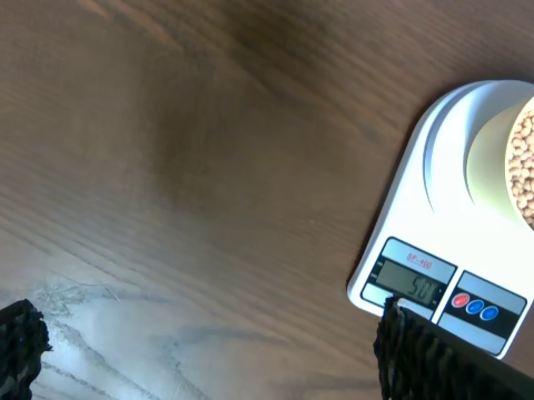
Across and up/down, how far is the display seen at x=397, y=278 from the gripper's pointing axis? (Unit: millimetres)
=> 145 to the right / 107 down
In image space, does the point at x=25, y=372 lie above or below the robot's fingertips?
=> below
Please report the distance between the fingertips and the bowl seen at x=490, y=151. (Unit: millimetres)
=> 250
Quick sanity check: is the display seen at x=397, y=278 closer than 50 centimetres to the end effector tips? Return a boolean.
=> true
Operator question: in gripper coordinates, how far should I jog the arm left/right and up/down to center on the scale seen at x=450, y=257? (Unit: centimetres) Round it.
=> 19 to the right / 9 down
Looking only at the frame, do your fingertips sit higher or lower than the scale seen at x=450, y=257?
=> lower
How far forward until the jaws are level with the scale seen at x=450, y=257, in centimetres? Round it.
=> 17
